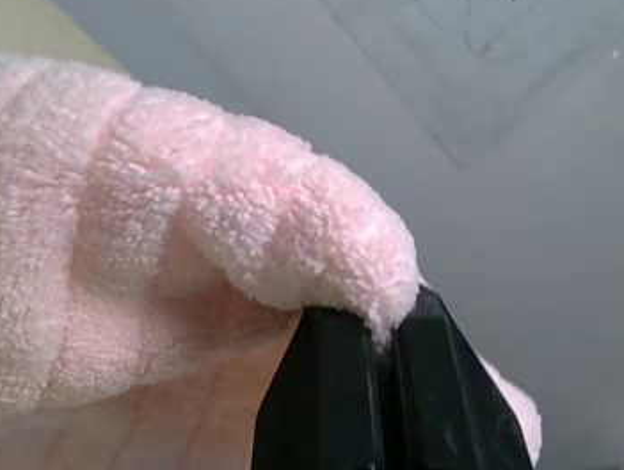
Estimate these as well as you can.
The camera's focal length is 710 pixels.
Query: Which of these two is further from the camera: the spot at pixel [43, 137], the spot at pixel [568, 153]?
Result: spot at pixel [568, 153]
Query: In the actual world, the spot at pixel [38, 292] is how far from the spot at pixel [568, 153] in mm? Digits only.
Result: 1504
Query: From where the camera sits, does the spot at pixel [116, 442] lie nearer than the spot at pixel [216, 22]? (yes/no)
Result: Yes
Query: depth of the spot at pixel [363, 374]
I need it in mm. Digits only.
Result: 94
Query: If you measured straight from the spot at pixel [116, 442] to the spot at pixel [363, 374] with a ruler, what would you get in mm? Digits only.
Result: 59
